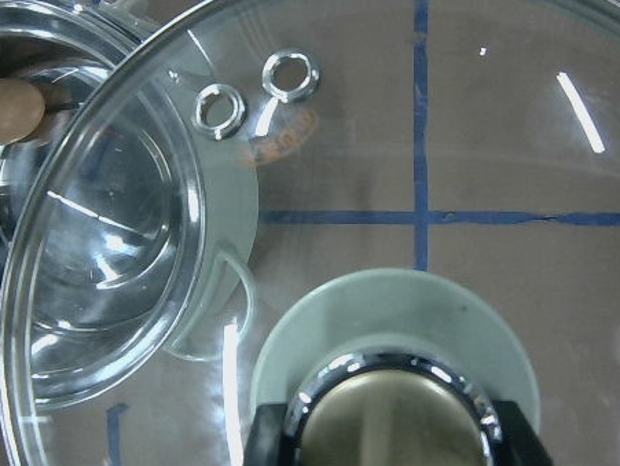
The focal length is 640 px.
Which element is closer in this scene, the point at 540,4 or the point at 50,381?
the point at 540,4

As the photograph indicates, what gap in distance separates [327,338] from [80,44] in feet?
0.918

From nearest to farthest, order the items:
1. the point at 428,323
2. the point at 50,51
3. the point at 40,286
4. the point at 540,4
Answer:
the point at 428,323 < the point at 540,4 < the point at 40,286 < the point at 50,51

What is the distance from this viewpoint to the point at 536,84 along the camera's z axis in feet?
1.356

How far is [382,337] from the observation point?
0.474 ft

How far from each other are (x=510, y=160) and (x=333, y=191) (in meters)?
0.131

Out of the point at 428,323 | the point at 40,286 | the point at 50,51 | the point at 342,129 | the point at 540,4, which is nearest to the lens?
the point at 428,323

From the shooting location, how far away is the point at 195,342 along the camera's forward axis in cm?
37.9

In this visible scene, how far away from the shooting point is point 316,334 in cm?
15.4

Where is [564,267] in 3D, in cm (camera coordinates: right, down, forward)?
(18.5, 2.5, 45.6)

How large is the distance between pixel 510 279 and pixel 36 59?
14.16 inches

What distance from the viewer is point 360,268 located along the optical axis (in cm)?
47.7

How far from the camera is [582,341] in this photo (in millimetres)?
461

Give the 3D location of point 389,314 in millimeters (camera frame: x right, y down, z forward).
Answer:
(19, 19, 150)

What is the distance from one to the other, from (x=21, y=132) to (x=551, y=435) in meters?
0.437

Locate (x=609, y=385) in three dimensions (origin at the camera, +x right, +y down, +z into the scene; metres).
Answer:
(0.221, 0.113, 0.463)

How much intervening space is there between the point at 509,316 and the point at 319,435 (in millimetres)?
366

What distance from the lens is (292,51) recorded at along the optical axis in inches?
13.76

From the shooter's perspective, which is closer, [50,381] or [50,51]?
[50,381]

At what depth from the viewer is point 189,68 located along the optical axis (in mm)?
203

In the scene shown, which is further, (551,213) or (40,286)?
(551,213)

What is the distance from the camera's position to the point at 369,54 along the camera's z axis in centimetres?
42.3

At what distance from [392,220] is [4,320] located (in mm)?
311
